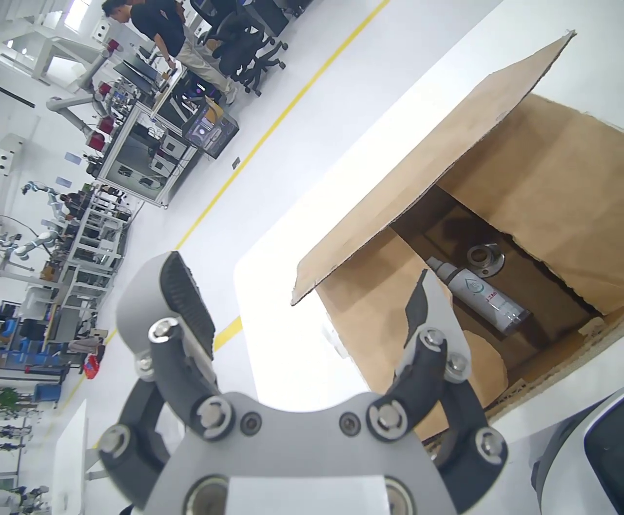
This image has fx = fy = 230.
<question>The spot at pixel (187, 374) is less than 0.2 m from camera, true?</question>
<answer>Yes.</answer>
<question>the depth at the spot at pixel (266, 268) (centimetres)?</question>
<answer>62.7 cm.</answer>
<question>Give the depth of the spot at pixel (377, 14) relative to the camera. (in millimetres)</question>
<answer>1667 mm.</answer>
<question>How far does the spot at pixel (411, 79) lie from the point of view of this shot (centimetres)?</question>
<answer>128.7 cm.</answer>
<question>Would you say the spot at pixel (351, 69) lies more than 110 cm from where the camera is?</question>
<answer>Yes.</answer>
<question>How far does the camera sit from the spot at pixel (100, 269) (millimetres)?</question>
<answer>4123 mm.</answer>
